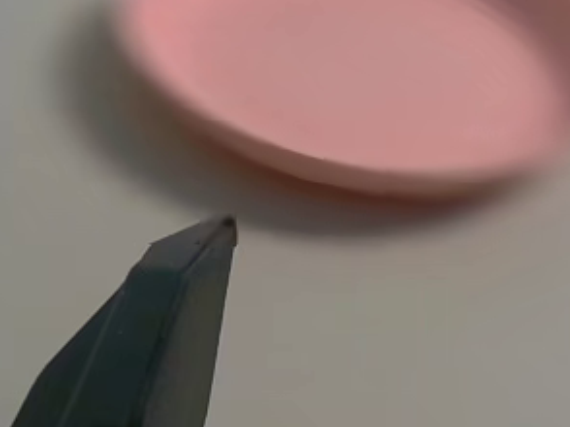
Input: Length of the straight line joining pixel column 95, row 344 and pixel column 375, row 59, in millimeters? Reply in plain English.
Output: Straight-line distance, pixel column 95, row 344 to pixel column 375, row 59: 251 mm.
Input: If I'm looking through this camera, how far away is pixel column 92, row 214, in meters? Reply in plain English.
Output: From the viewpoint of this photo, pixel column 92, row 214 is 0.255 m away.
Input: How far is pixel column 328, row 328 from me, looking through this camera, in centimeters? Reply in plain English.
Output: Relative to the camera, pixel column 328, row 328 sits at a depth of 23.1 cm.
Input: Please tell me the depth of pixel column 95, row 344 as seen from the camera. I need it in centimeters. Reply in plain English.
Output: Seen from the camera, pixel column 95, row 344 lies at a depth of 9.2 cm.
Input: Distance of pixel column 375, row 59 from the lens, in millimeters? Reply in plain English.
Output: Pixel column 375, row 59 is at a depth of 322 mm.
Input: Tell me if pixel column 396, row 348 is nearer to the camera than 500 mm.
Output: yes
